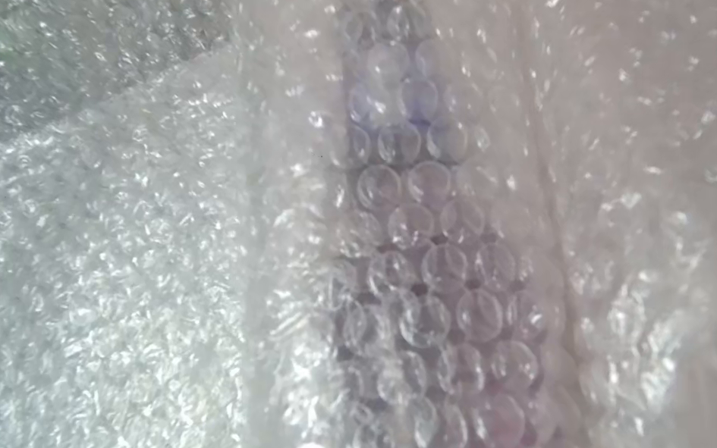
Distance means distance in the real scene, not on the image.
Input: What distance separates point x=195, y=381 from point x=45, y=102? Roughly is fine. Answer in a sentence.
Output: It comes to 13 cm.
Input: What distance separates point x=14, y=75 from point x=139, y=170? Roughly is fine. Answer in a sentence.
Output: It comes to 8 cm.
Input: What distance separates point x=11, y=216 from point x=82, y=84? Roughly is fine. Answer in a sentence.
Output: It comes to 5 cm.
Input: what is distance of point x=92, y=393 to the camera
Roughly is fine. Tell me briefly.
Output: Somewhere near 17 cm.
